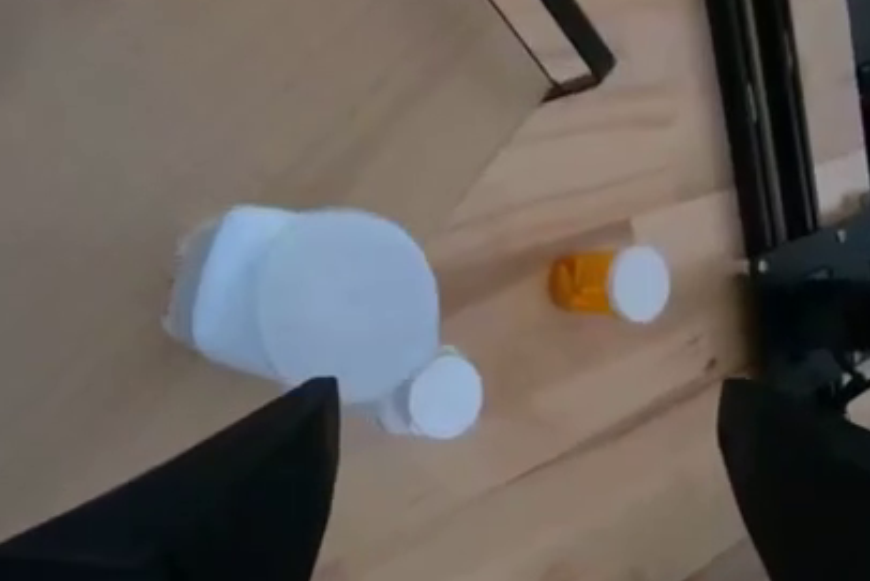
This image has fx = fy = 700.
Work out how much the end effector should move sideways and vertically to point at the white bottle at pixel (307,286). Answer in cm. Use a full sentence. You point straight at the white bottle at pixel (307,286) after moving 4.3 centimeters left and 1.0 centimeters up.
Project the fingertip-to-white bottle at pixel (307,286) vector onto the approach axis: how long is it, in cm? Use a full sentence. Depth-wise, along the approach, the white bottle at pixel (307,286) lies in front of the fingers by 3.2 centimeters.
